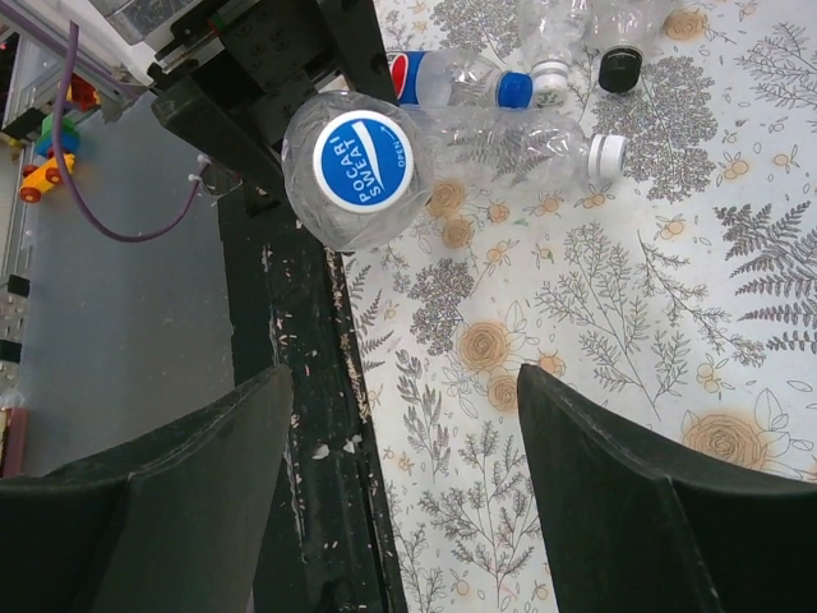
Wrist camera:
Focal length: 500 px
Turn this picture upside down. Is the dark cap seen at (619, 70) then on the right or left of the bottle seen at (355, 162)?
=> Left
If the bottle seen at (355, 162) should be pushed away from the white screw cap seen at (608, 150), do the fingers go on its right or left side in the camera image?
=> Right
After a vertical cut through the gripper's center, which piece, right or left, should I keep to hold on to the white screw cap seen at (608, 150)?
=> Right
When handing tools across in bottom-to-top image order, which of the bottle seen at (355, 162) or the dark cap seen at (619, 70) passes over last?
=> The dark cap
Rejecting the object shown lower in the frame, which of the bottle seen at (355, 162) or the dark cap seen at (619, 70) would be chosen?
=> The dark cap
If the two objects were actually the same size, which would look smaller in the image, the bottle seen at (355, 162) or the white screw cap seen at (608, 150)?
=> The white screw cap
